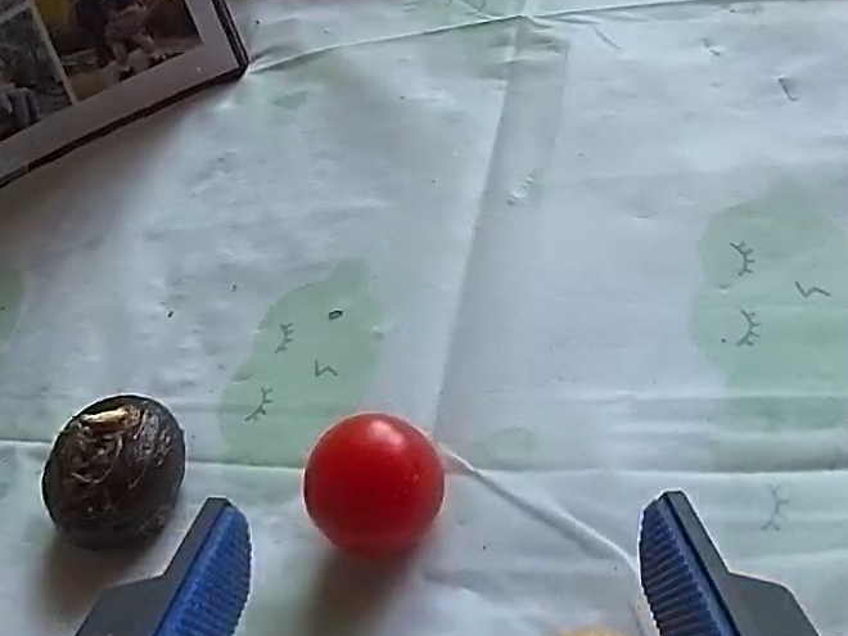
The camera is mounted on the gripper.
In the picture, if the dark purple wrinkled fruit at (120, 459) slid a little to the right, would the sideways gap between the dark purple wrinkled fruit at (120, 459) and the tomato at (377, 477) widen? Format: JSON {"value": "no"}
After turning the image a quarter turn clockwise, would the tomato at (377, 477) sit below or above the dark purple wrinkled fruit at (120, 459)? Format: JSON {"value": "below"}
